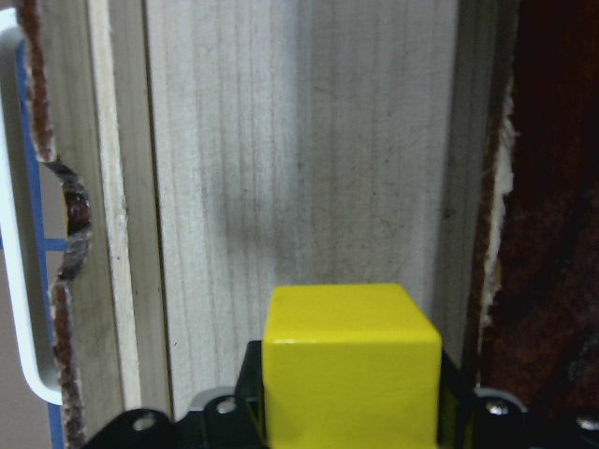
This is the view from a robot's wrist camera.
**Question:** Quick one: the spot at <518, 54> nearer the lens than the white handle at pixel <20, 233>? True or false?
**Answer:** true

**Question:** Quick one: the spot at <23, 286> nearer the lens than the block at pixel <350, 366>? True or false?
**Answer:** false

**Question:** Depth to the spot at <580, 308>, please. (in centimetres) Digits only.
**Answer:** 13.8

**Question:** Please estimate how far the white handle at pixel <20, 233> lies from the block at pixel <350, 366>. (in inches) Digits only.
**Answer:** 5.9

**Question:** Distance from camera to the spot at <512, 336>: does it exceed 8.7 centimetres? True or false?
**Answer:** true

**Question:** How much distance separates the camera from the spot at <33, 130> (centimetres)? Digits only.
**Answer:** 13.9

